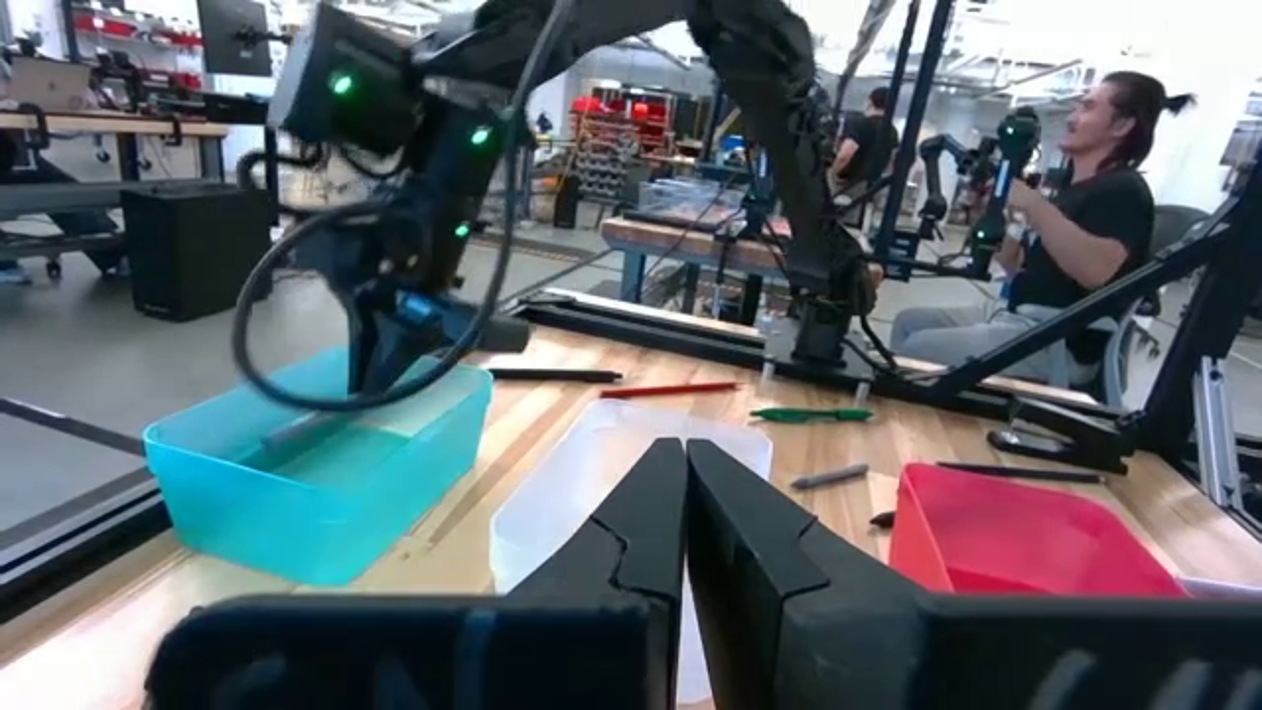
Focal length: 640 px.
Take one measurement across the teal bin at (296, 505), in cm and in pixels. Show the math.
Physical size ≈ 18.0 cm
Opposite edges: (165, 496), (469, 468)
Size in the image = √((469 − 165)² + (496 − 468)²) = 305 px
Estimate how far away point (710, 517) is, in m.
0.081
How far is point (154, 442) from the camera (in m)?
0.329
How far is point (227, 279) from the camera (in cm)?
308.5
